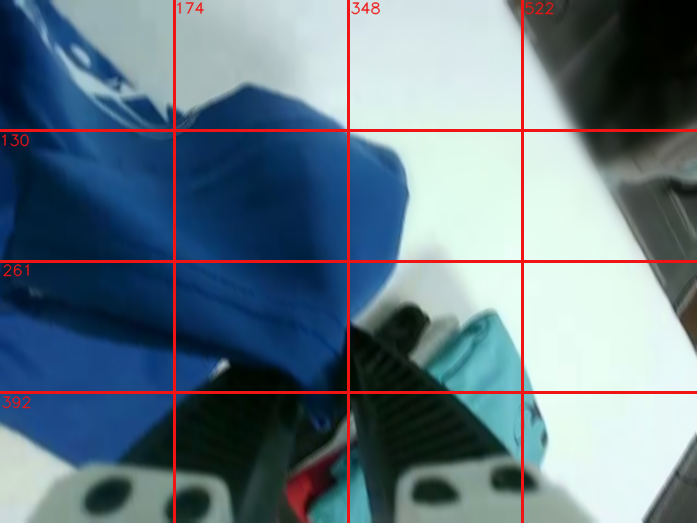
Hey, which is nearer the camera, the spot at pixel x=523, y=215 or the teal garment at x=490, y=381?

The teal garment at x=490, y=381

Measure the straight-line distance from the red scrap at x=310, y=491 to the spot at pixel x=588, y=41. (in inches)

57.5 inches

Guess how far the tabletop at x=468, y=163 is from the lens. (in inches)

14.7 inches

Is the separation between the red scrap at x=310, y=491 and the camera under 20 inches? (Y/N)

Y

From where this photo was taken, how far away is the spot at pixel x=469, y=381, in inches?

11.7 inches

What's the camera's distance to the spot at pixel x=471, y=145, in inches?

14.7 inches

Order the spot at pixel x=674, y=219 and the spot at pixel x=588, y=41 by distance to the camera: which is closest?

The spot at pixel x=588, y=41

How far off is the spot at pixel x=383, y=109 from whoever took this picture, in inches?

13.4 inches

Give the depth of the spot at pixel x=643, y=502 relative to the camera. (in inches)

19.0 inches

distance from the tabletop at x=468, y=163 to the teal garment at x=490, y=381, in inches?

6.4 inches

